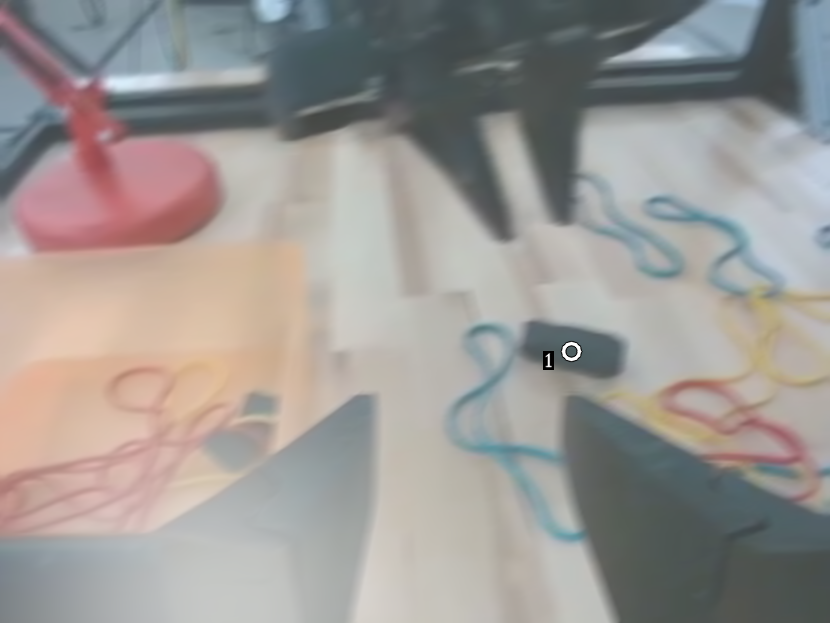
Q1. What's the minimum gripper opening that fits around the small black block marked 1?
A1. approx. 2.5 cm

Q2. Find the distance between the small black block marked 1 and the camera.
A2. approx. 30.2 cm

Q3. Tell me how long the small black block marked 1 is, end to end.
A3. approx. 5.3 cm

